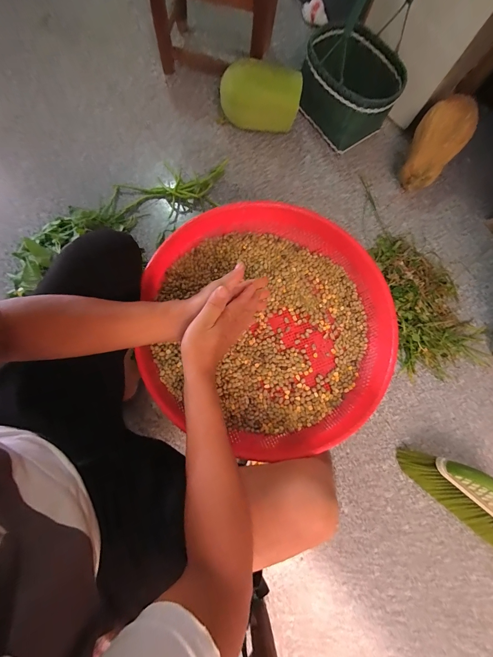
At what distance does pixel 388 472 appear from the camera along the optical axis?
2.495 feet

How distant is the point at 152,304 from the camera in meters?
0.39

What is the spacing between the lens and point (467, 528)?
0.74 m

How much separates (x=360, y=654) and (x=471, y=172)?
1492mm

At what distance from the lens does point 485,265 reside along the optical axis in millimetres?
904

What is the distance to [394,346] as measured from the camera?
19.75 inches

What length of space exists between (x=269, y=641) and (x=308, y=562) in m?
0.18

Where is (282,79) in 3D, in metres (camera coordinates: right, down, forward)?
(0.102, -0.704, 0.774)

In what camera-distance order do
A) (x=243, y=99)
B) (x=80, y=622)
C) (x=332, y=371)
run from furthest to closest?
(x=243, y=99), (x=332, y=371), (x=80, y=622)

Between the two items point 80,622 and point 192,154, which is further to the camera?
point 192,154

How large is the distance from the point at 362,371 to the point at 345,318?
0.361 ft

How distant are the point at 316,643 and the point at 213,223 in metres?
1.01

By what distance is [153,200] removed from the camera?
85.3cm

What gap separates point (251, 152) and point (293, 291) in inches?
25.52

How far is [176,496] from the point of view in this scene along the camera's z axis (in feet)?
1.32

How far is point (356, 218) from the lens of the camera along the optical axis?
2.999 ft

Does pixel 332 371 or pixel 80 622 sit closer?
pixel 80 622

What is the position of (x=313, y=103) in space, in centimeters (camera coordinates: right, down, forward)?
(21.9, -73.9, 89.8)

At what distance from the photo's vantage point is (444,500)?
2.418 ft

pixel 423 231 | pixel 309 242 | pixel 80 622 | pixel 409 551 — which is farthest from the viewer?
pixel 423 231

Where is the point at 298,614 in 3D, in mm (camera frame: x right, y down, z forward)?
(127, 705, 674)

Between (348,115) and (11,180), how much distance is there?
1.09 metres
